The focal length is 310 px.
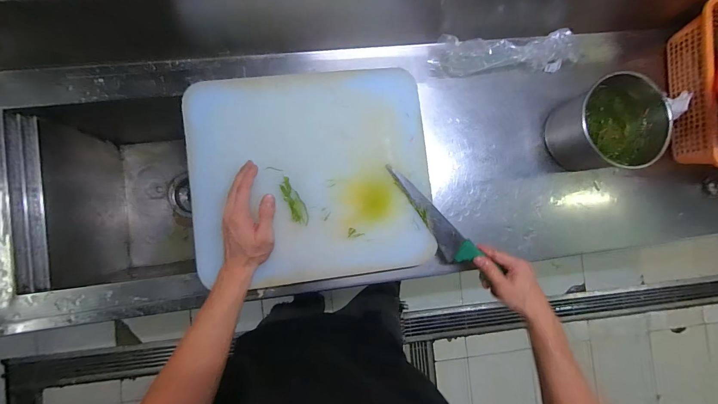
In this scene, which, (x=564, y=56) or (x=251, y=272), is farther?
(x=564, y=56)

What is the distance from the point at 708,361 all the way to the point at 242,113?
6.973ft

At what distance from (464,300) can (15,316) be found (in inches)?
54.34

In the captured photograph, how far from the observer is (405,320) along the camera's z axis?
1.400 meters

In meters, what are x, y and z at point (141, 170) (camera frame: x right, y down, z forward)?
(-0.538, -0.078, 0.768)

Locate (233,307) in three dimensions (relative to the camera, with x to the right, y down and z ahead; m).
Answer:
(-0.169, 0.142, 0.419)

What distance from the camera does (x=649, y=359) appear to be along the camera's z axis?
1430 mm

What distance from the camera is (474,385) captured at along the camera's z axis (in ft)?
4.386

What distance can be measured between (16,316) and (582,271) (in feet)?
5.978

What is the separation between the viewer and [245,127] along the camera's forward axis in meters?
0.511

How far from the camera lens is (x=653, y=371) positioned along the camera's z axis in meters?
1.420

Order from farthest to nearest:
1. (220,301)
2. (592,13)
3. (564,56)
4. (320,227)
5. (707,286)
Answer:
(707,286), (592,13), (564,56), (320,227), (220,301)

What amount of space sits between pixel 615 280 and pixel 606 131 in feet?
4.078

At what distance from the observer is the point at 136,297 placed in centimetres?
51.7

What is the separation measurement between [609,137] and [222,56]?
682mm

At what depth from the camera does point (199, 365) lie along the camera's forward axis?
1.265 ft

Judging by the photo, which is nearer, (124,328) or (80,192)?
(80,192)

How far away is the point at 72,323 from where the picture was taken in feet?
1.629

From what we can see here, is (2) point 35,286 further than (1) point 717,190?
No

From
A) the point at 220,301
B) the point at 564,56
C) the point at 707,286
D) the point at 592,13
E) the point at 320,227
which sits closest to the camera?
the point at 220,301

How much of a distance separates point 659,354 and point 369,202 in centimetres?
177.0

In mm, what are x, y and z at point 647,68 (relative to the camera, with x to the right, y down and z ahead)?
(635, -293, 683)

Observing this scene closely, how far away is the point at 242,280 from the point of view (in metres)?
0.429
